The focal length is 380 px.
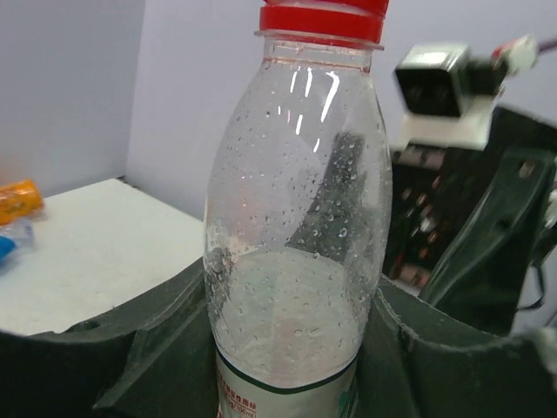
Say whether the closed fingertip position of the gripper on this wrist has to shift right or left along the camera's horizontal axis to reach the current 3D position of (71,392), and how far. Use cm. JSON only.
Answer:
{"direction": "left", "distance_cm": 3.2}

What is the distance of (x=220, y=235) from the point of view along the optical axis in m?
0.091

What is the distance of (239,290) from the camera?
9.0cm

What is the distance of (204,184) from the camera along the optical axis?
3.044 feet

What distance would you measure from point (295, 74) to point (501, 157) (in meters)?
0.172

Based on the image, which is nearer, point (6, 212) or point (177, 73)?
point (6, 212)

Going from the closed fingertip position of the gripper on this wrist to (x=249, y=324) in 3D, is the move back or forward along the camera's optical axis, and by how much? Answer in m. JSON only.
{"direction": "back", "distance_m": 0.058}

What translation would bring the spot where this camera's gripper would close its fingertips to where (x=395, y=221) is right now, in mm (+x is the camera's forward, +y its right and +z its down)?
(100, 75, -10)

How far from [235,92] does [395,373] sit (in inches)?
32.19

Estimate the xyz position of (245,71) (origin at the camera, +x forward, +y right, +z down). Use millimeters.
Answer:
(801, -67, -289)

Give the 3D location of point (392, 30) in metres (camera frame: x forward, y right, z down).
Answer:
(0.693, 0.215, -0.333)

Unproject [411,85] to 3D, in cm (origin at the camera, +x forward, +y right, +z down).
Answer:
(23.7, 8.5, -7.9)

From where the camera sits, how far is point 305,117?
7.8 centimetres

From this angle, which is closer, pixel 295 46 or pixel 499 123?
pixel 295 46

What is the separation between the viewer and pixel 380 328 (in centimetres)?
8.0

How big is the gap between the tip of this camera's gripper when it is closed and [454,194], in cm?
12.9

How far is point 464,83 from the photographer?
0.218m

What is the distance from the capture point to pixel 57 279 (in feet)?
2.034

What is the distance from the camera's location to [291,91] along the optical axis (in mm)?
79

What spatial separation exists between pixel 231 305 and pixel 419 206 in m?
0.179

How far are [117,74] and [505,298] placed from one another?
2.925ft

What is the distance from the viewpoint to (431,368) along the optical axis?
0.047 metres

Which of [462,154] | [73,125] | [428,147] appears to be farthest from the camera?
[73,125]

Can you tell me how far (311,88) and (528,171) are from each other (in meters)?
0.159

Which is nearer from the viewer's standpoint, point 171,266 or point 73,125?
point 171,266

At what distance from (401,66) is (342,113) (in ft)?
0.590

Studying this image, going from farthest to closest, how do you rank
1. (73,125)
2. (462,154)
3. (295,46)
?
(73,125) > (462,154) > (295,46)
